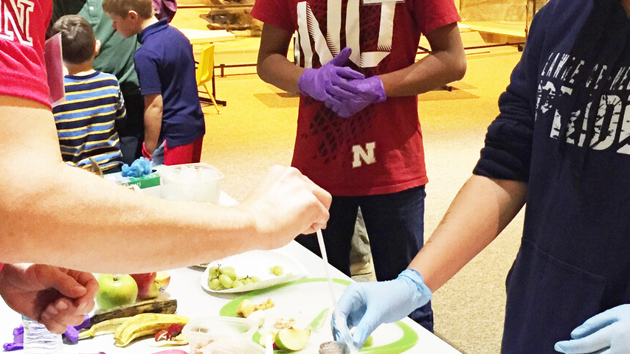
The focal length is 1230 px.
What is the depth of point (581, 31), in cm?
173.9
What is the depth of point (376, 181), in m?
2.422
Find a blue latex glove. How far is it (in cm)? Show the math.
Location: (378, 304)
Edge pixels: (332, 327), (423, 282)
Apparent size = √((423 - 332)² + (327 - 282)²) = 102 px
Actual size ≈ 14.0 cm
Depth = focal length × actual size / apparent size = 1230 × 14.0 / 102 = 168.8 cm
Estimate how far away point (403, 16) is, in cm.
249.0
